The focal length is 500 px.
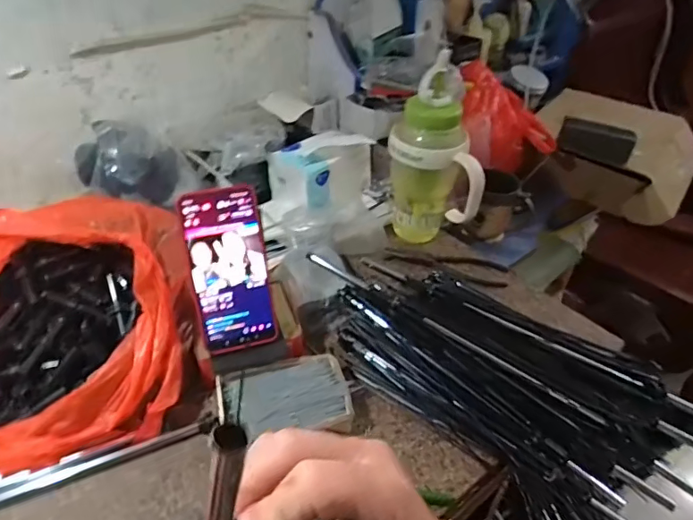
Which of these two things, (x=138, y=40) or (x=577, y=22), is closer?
(x=138, y=40)

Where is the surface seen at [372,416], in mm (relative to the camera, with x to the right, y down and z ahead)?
(28, 168, 538)

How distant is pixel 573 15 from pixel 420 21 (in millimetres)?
572

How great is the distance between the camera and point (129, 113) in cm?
79.0

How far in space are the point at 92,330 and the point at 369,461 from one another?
431mm

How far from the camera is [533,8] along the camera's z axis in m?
1.18

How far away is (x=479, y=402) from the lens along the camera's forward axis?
0.53m

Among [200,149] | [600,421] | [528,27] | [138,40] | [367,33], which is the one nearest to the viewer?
[600,421]

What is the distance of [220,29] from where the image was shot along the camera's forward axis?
0.78 metres

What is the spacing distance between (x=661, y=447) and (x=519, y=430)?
0.517 feet

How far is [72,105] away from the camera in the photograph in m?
0.69

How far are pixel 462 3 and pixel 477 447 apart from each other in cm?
96.4

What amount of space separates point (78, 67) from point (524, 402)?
70.3 cm

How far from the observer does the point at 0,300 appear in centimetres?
53.0

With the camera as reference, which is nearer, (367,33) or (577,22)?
(367,33)

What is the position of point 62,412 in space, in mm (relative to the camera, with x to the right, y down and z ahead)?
(-263, 141, 457)

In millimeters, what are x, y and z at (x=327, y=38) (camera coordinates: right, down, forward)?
(-32, -378, 868)

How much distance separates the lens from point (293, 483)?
175mm

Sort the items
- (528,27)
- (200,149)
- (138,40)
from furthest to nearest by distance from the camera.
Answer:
(528,27) → (200,149) → (138,40)

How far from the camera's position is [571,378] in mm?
536

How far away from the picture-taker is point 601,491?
47.3cm

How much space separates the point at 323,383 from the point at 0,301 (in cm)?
35.7
